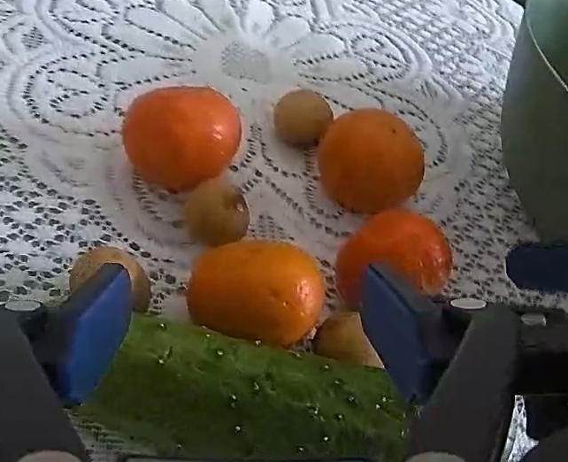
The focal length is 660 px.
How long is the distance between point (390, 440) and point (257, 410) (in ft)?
0.122

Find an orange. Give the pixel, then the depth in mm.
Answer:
(256,280), 206 mm

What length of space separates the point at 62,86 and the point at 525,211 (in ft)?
0.755

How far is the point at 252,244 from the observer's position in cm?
21.6

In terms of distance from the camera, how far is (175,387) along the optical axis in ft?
0.587

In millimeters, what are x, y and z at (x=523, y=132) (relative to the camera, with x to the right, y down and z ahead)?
(111, -42, 289)

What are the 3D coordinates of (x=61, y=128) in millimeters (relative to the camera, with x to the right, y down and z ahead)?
(-96, -43, 272)

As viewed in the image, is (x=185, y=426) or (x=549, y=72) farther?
(x=549, y=72)

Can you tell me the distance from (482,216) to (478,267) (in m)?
0.035

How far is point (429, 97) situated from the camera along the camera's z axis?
36.8 centimetres

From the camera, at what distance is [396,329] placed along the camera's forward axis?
0.407ft

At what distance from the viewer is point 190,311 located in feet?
0.697

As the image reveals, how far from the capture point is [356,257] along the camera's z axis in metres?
0.231

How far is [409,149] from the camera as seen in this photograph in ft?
0.896

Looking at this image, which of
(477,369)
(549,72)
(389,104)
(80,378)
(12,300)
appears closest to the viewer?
(477,369)

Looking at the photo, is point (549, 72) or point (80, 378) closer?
point (80, 378)

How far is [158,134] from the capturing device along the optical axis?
0.794ft

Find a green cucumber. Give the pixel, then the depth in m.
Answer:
[241,392], 0.179 m

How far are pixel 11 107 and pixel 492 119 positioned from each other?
267mm
